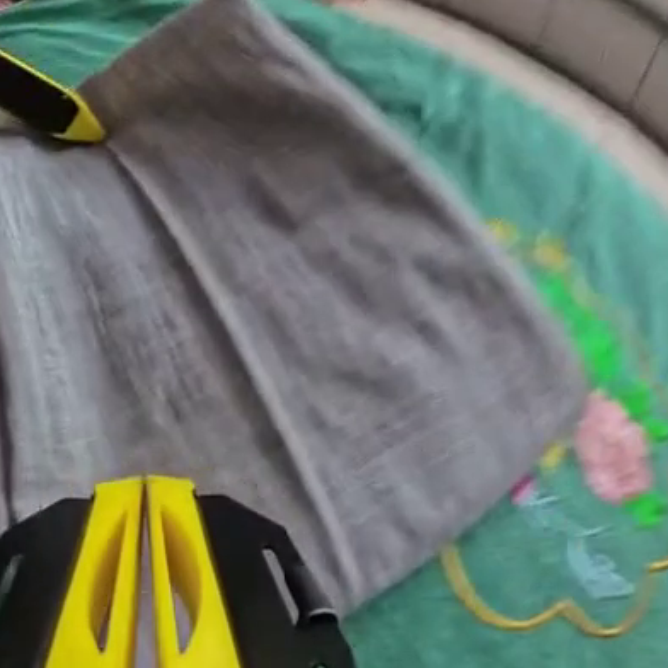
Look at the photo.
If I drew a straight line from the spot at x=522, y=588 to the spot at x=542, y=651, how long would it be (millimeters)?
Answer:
46 millimeters
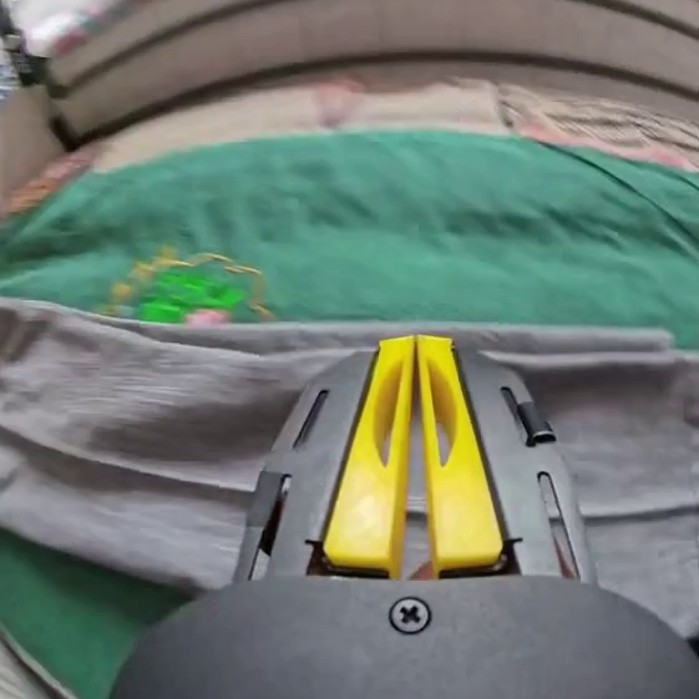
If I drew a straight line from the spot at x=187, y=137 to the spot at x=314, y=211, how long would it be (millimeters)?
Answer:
570 millimeters
